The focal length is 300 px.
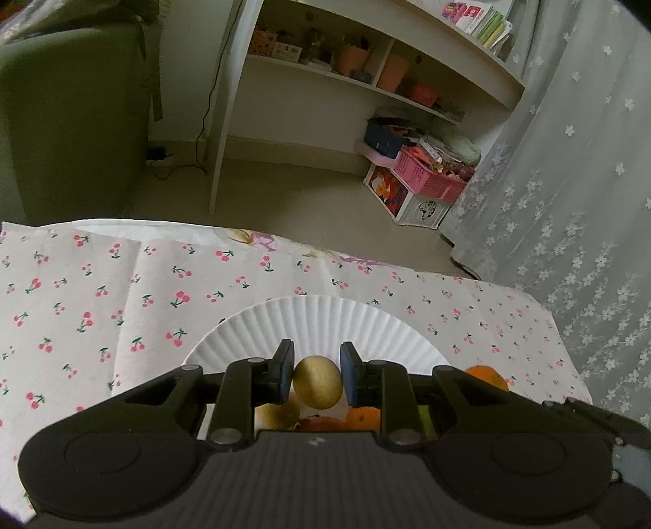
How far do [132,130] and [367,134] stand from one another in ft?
3.10

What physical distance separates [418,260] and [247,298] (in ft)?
2.86

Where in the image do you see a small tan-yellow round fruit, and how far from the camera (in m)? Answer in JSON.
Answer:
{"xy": [318, 387], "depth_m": 0.133}

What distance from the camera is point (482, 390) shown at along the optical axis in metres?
0.08

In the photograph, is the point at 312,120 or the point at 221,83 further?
the point at 312,120

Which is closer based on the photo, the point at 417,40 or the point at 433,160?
the point at 417,40

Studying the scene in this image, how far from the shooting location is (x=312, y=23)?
0.76m

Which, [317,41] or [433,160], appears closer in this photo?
[317,41]

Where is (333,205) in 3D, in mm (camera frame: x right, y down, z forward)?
(64, -271, 1099)

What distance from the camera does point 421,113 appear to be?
1.15 metres

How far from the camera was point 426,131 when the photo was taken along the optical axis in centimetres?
109.6

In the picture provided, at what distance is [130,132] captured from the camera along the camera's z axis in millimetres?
566

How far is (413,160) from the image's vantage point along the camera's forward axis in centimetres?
102.0

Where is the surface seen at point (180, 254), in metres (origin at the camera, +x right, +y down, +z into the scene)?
(-0.125, -0.023, 0.259)

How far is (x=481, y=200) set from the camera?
3.070ft

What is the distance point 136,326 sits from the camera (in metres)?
0.20

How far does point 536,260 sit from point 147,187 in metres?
1.22

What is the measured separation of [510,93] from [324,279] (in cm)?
102.8
